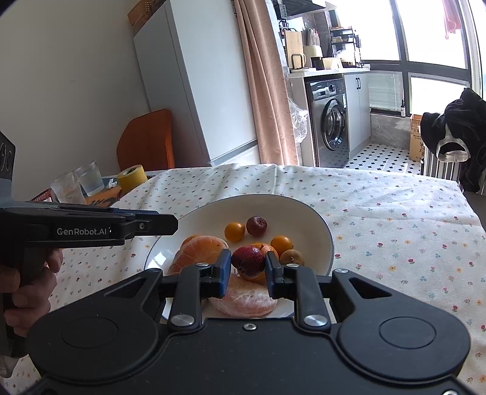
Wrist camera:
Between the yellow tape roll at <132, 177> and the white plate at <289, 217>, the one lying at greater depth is the yellow tape roll.
